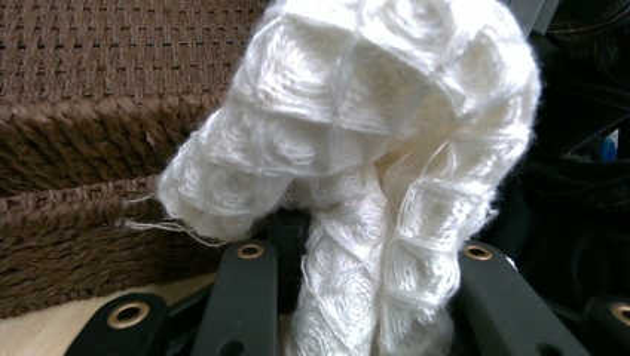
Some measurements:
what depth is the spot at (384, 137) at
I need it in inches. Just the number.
2.5

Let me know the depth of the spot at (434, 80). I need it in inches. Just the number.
2.2

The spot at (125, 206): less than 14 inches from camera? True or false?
True

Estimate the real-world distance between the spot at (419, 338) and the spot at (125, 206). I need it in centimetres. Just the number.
16.4

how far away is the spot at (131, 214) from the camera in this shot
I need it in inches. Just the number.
6.8

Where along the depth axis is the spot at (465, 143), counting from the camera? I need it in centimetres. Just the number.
6.1

